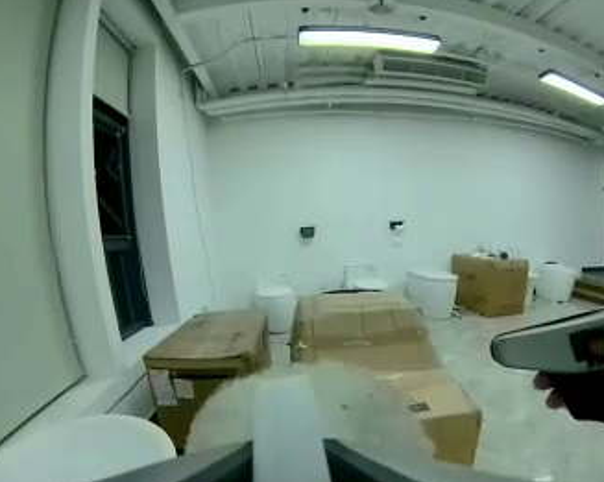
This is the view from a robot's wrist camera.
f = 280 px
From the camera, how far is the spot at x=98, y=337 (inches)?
36.8in.

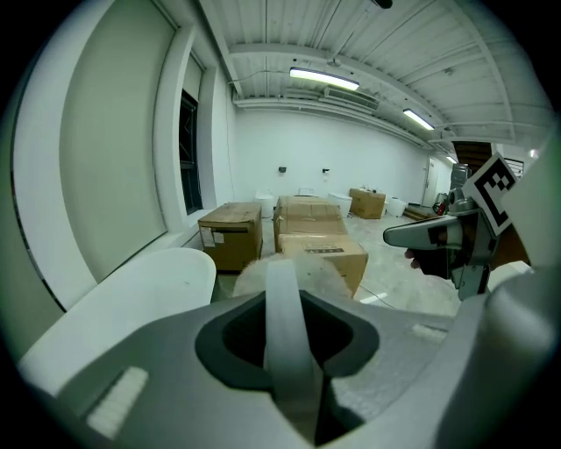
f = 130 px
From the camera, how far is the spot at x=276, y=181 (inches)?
108.9in.

